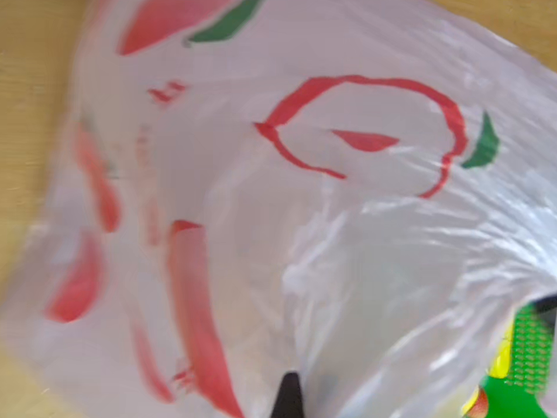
Compute the depth of the spot at x=10, y=26 in camera coordinates.
Roughly 32.3cm.

How far off is the spot at x=508, y=13 from the spot at x=345, y=398?
Roughly 60.7cm.

The spot at x=345, y=398 is how far from the camera?
Roughly 8.5cm.

Seen from the camera, which is farther off, the spot at x=9, y=10 or the spot at x=519, y=6?
The spot at x=519, y=6.

What's the camera's distance to the spot at x=267, y=386?
Roughly 13.2cm.

Tell me how far into the scene the spot at x=21, y=345 sits, measured from the camera.
Roughly 33.1cm.

Work out how far the spot at x=508, y=13 is from the camera's viewpoint.
Roughly 51.6cm.

